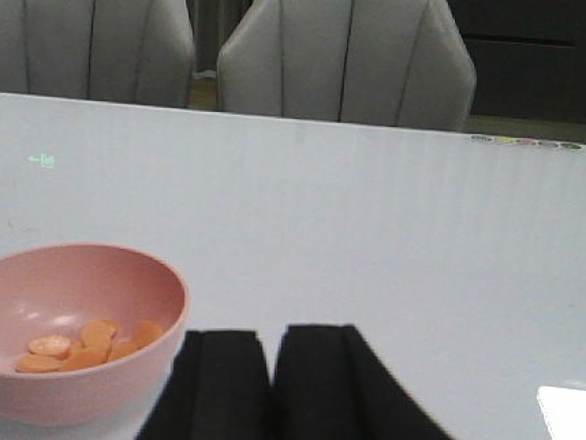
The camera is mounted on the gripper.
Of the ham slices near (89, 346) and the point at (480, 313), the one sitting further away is the point at (480, 313).
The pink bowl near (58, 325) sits forty-one centimetres from the camera.
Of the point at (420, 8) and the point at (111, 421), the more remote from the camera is the point at (420, 8).
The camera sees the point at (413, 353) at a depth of forty-five centimetres.
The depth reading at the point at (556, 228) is sixty-four centimetres.
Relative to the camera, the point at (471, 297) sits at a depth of fifty-two centimetres.
